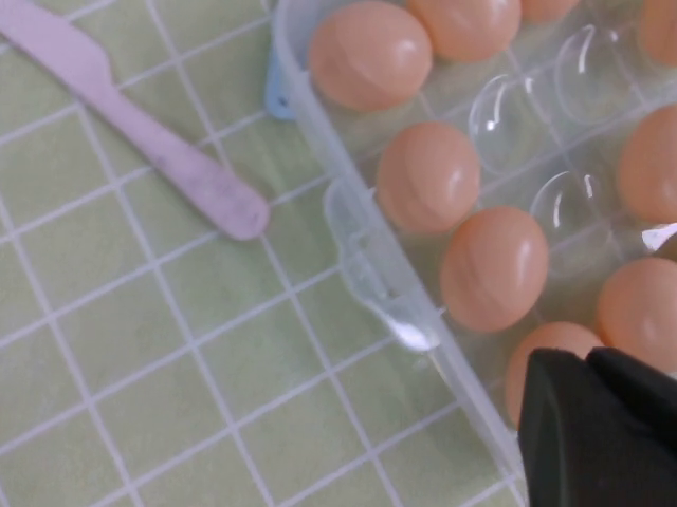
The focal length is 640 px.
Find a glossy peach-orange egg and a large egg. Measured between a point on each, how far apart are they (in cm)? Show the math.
Glossy peach-orange egg: pixel (469, 31), depth: about 26.8 cm
Large egg: pixel (428, 168), depth: about 25.4 cm
Offset in the image plane: about 6.1 cm
Depth offset = 26.8 - 25.4 = 1.4 cm
Straight-line distance = sqrt(offset in the image plane^2 + depth offset^2) = sqrt(6.1^2 + 1.4^2) = 6.3 cm
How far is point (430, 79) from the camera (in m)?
0.30
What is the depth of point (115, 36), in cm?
30.4
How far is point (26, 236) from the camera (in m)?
0.29
